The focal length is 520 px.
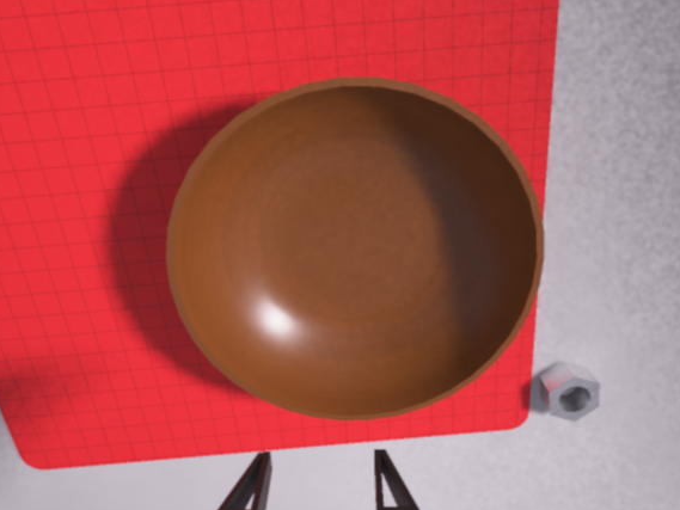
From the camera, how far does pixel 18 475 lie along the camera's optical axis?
295mm

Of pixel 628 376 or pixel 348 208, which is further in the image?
pixel 628 376

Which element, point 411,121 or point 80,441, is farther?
point 80,441

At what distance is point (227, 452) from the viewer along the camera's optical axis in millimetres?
288

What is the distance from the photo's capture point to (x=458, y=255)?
23.2 centimetres

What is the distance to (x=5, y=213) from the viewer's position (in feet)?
0.758

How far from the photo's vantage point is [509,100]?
0.699 ft

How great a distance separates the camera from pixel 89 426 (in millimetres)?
280

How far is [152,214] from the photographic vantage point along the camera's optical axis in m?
0.232

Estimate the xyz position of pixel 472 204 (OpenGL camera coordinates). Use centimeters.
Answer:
(5.7, 2.2, -21.8)

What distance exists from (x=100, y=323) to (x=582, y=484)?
0.284 meters

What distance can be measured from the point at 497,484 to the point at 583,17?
251 millimetres

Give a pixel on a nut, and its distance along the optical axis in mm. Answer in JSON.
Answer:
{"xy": [574, 399], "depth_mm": 272}

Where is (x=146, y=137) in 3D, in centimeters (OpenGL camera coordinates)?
(-8.1, 4.9, -21.8)

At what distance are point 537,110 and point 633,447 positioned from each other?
0.680 ft

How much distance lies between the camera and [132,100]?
0.212 m

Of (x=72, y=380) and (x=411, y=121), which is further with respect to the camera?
(x=72, y=380)

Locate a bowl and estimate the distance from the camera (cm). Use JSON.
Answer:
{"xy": [355, 249], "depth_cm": 23.5}

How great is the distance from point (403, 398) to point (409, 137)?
0.115 m
